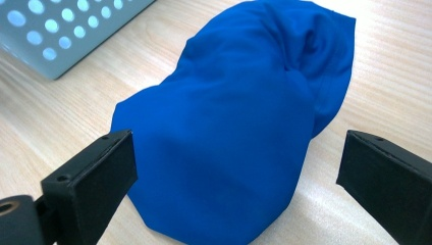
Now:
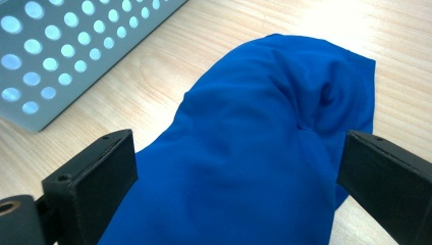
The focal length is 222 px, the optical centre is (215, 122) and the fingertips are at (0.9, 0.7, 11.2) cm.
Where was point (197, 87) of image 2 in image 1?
[198, 35]
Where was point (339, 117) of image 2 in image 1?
[322, 63]
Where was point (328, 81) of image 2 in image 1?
[312, 30]
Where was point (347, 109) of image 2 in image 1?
[329, 56]
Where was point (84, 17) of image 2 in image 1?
out of view
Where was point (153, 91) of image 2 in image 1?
[158, 47]
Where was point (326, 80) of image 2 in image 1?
[310, 28]
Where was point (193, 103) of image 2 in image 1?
[194, 48]
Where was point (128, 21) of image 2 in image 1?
out of view
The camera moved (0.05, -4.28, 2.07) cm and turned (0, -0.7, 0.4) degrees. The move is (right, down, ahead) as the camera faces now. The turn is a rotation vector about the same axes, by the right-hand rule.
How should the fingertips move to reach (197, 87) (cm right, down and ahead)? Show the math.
Same point in image 1: (198, 35)
Lens distortion: small
With the camera's turn undone = (198, 35) rotated by (0, 0.7, -0.4) degrees = (200, 35)
Shift in y = 35 - 87 = -52 px
Pixels from centre = 35 - 122 = -87 px
Depth = (focal length * move down - pixels from centre * move ahead) / shift = (222 * (-4.28) - (-87) * 2.07) / (-52) = (-950.16 - (-180.09)) / (-52) = -770.07 / (-52) = 14.8 cm
Right of the camera = (x - centre x) * depth / focal length = (197 - 215) * 14.8 / 222 = -1.2 cm
Down from the camera = (y - centre y) * depth / focal length = (87 - 122) * 14.8 / 222 = -2.3 cm
From the fingertips = (right, down, depth) - fingertips = (-1.2, -2.3, 14.8) - (0.9, 0.7, 11.2) = (-2.1, -3.0, 3.6) cm
Between the fingers? no
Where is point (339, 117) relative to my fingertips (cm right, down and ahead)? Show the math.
Same point in image 1: (322, 63)
Lens distortion: small
With the camera's turn undone = (322, 63) rotated by (0, 0.7, -0.4) degrees = (325, 62)
Shift in y = 62 - 117 = -55 px
Pixels from centre = 62 - 122 = -60 px
Depth = (focal length * move down - pixels from centre * move ahead) / shift = (222 * (-4.28) - (-60) * 2.07) / (-55) = (-950.16 - (-124.2)) / (-55) = -825.96 / (-55) = 15.0 cm
Right of the camera = (x - centre x) * depth / focal length = (339 - 215) * 15.0 / 222 = 8.4 cm
Down from the camera = (y - centre y) * depth / focal length = (117 - 122) * 15.0 / 222 = -0.3 cm
From the fingertips = (right, down, depth) - fingertips = (8.4, -0.3, 15.0) - (0.9, 0.7, 11.2) = (7.5, -1.0, 3.8) cm
Between the fingers? no
